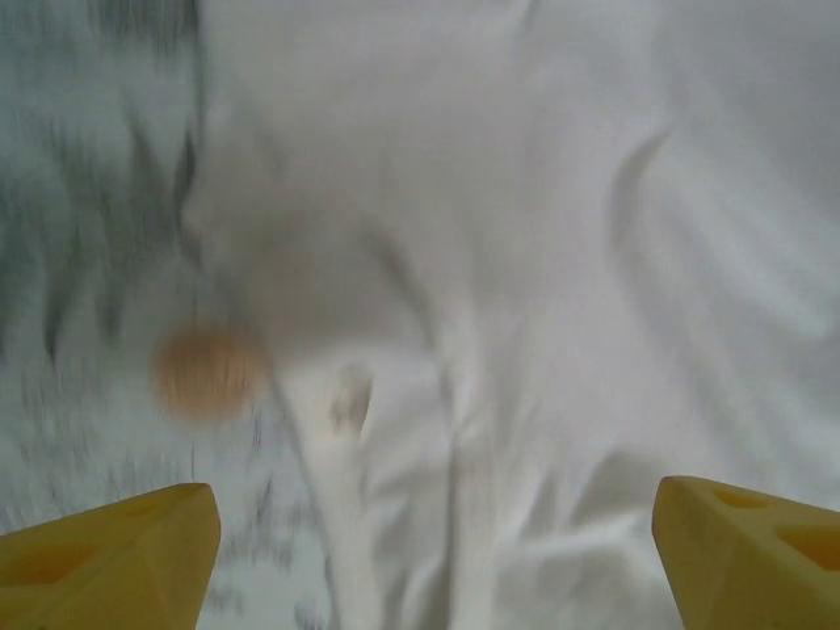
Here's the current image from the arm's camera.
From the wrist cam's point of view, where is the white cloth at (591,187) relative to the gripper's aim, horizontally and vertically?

3.1 inches right and 0.8 inches up

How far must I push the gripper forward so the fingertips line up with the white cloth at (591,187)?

7.2 inches

